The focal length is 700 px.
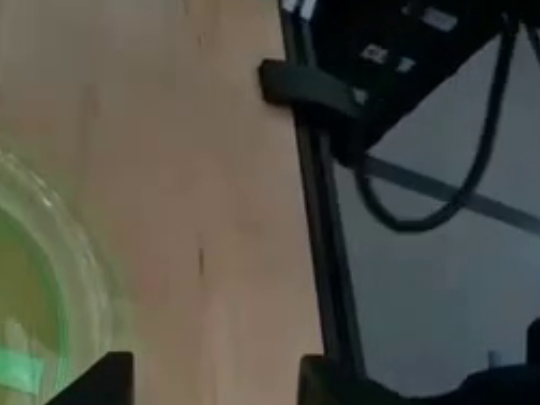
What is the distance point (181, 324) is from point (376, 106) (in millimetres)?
417

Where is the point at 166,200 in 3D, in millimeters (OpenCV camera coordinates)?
(-44, -1, 292)

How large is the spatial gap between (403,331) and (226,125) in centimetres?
12.9

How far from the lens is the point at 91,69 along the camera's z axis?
1.018 feet

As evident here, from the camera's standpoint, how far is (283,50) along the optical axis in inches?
15.87

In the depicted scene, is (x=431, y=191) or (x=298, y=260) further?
(x=431, y=191)

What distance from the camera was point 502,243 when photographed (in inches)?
82.78

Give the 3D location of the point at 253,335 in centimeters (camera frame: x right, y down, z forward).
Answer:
(-0.7, 5.3, 27.8)

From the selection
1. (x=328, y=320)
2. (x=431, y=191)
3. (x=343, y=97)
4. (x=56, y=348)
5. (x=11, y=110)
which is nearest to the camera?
(x=56, y=348)

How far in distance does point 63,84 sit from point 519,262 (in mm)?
1976

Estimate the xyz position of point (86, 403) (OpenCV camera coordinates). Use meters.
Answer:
(-0.022, 0.024, 0.080)

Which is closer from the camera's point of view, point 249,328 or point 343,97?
point 249,328

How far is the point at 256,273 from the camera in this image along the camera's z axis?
0.974 ft

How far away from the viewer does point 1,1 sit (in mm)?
303

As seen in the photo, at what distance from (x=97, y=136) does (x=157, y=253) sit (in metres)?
0.059

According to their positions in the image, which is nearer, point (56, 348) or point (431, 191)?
point (56, 348)

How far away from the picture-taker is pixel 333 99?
0.382 meters

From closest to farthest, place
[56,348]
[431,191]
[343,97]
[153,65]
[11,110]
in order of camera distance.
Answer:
1. [56,348]
2. [11,110]
3. [153,65]
4. [343,97]
5. [431,191]

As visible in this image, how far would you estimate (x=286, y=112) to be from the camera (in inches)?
14.65

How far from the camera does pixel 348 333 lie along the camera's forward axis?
305 millimetres

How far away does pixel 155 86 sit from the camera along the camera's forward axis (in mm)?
327

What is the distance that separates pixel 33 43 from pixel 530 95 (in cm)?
270.6

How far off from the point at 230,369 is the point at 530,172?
2.351 meters
